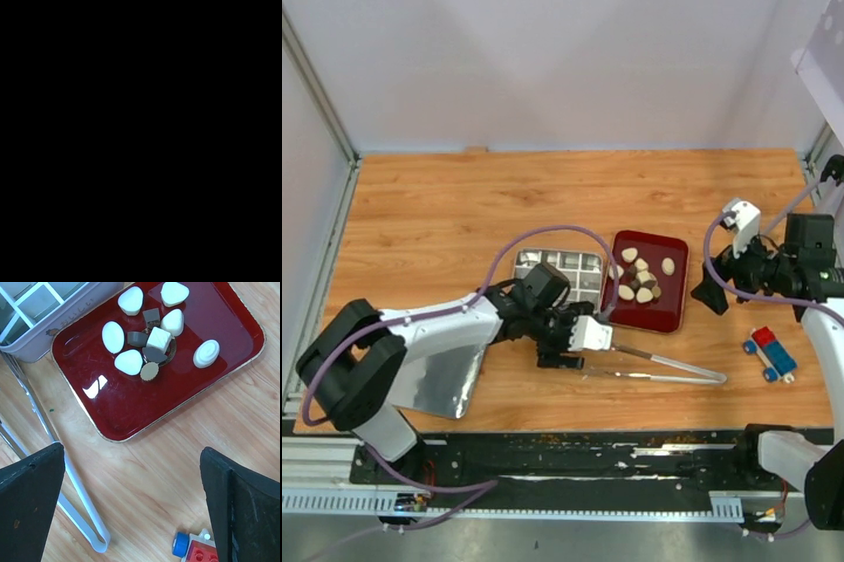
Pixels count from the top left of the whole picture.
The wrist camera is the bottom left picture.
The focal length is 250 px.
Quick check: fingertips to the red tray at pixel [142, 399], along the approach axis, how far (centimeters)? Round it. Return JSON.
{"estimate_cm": 15}
